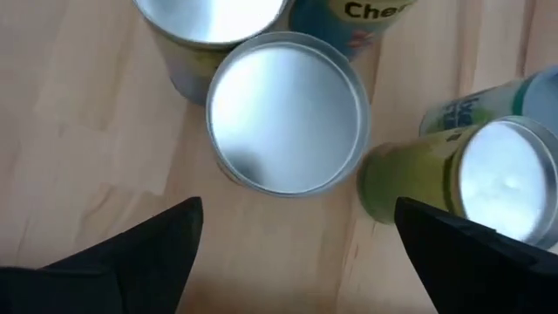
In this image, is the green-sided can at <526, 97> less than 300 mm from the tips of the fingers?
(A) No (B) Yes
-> (B)
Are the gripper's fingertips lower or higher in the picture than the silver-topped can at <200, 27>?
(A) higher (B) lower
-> (B)
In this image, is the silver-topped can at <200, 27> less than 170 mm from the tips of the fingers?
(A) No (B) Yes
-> (B)
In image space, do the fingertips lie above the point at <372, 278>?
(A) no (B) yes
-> (B)
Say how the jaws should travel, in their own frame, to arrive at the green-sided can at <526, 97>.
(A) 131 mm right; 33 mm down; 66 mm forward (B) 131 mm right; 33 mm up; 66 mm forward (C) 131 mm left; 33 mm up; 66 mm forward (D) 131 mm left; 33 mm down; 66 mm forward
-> (B)
